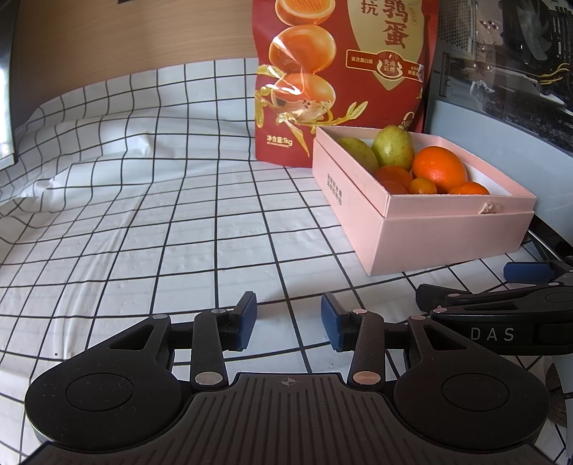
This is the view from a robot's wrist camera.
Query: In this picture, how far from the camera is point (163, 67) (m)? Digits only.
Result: 0.328
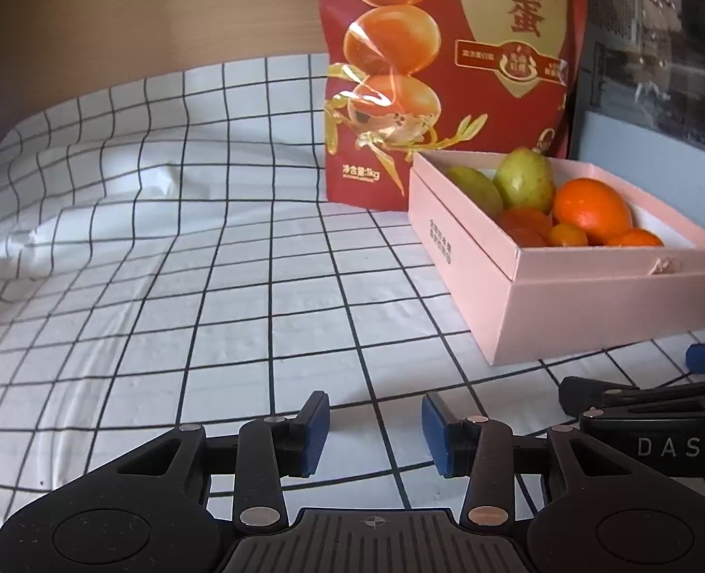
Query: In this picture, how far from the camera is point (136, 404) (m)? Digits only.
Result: 0.171
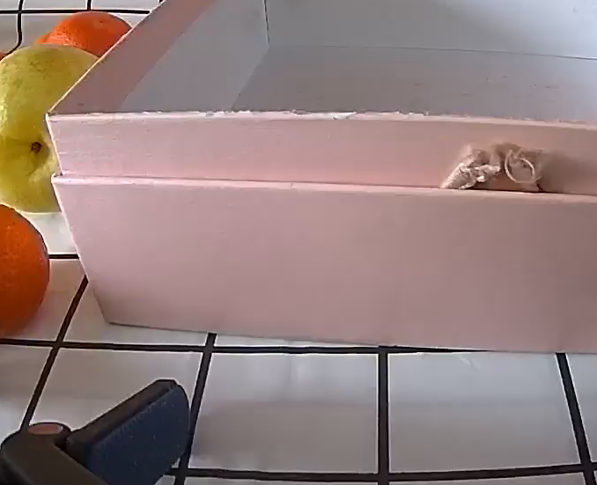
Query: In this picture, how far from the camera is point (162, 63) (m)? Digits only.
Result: 0.206
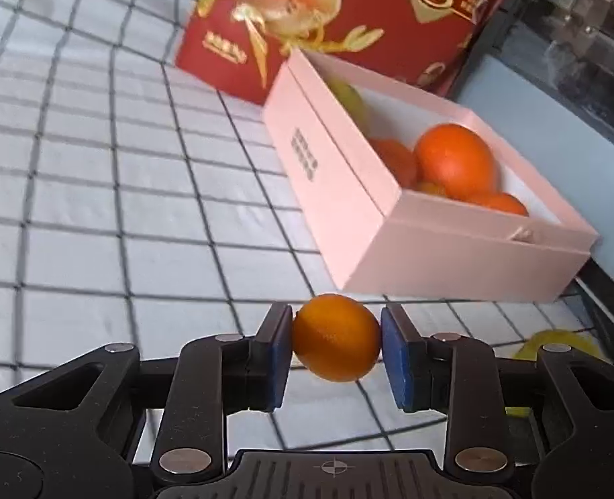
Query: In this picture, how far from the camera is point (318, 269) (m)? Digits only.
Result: 0.276
